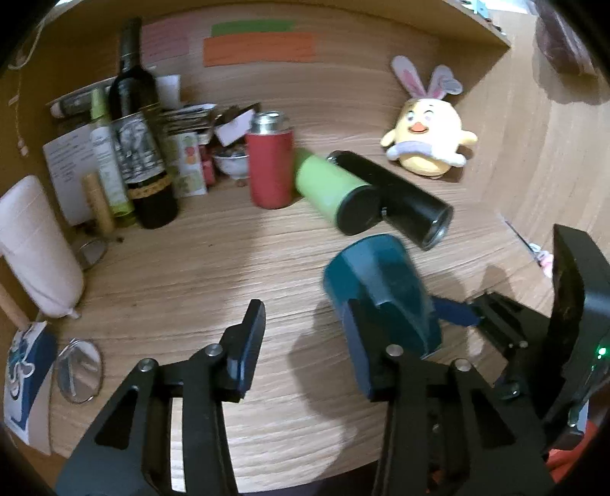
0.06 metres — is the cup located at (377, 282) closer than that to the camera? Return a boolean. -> False
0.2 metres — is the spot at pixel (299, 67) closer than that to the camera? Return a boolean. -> False
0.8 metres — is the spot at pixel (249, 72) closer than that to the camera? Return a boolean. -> True
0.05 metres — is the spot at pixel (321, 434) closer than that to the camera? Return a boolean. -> False
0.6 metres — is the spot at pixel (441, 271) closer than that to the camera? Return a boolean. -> True
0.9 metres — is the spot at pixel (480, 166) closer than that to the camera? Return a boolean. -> True
